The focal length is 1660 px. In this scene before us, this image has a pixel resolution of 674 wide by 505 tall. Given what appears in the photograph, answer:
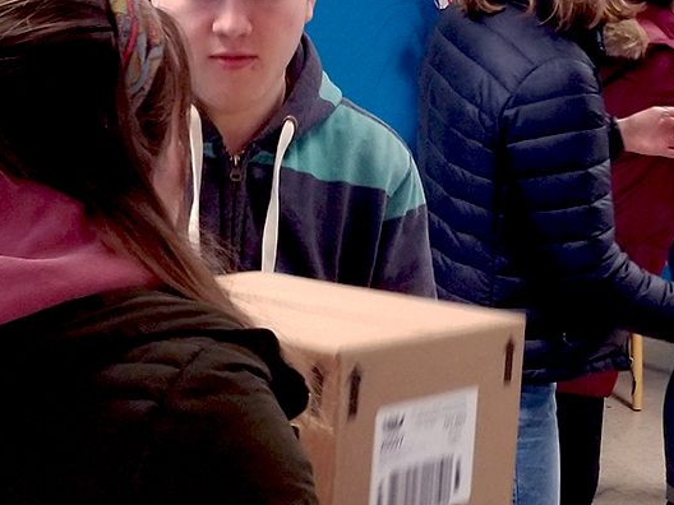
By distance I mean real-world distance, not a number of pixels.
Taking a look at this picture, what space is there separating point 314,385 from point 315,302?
0.47 feet

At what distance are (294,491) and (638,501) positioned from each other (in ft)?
11.0

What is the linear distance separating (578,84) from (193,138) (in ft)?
3.06

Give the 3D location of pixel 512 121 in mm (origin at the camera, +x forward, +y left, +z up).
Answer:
(2497, -266, 198)

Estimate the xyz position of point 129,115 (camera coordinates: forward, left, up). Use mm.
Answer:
(1083, 134, 89)

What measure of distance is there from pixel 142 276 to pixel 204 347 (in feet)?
0.25

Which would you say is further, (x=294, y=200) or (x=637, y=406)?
(x=637, y=406)

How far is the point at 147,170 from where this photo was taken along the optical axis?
111 centimetres

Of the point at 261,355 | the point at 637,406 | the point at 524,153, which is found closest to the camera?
the point at 261,355

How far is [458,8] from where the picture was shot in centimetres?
264

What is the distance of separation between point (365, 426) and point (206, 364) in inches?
12.4

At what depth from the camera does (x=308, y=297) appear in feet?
4.68

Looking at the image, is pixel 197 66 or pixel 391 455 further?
pixel 197 66

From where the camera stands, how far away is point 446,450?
1418 mm

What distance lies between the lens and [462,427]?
143 cm

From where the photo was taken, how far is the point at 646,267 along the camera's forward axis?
3.01 m

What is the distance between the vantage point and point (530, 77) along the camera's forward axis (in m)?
2.49

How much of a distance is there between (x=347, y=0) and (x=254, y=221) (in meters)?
2.76

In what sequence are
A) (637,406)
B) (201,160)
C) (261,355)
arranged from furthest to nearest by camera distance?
(637,406), (201,160), (261,355)

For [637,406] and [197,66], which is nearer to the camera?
[197,66]

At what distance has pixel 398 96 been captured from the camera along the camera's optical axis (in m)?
4.68

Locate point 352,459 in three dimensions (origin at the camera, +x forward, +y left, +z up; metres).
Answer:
(1.28, -0.01, -0.16)

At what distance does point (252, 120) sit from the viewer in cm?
176
